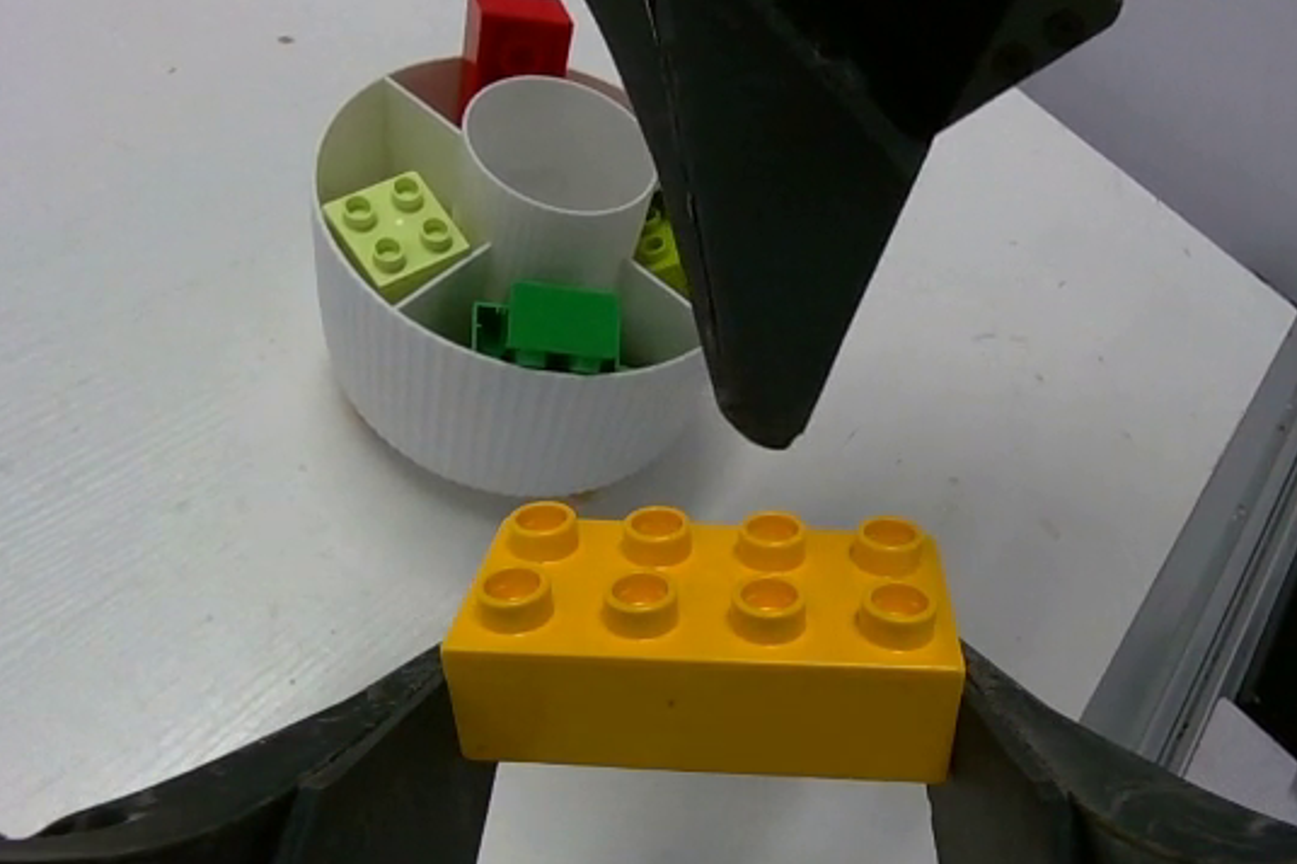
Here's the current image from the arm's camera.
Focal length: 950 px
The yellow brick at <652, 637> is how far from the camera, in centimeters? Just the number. 11.7
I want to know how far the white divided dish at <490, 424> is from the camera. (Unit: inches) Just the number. 11.9
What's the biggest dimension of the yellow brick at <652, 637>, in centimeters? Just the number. 6.2
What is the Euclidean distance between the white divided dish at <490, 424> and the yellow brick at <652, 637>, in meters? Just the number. 0.205
